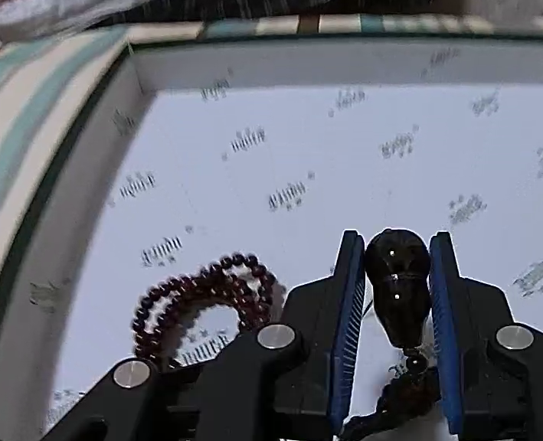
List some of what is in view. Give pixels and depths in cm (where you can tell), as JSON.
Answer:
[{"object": "dark red bead bracelet", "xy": [203, 304]}, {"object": "shallow white-lined box", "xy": [398, 66], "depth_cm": 23.5}, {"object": "dark carved pendant", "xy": [398, 289], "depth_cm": 11.0}]

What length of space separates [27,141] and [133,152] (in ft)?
0.267

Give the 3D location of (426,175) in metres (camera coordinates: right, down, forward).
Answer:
(0.069, -0.019, 0.202)

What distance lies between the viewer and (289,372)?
0.080 meters

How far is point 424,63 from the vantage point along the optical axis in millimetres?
232

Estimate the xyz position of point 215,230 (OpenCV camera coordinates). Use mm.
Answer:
(-24, 5, 198)

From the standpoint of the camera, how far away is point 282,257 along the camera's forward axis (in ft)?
0.608

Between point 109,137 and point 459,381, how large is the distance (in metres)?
0.207

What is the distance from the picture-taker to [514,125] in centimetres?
21.4

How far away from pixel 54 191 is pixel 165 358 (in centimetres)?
8.4

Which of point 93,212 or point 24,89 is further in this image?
point 24,89

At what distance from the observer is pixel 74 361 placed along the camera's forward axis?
166mm

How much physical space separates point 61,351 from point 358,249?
128 millimetres

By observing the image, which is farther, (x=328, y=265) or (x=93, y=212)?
(x=93, y=212)

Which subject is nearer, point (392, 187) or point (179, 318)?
point (179, 318)

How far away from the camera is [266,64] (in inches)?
9.64

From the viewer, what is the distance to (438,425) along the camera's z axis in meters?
0.135

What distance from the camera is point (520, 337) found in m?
0.074
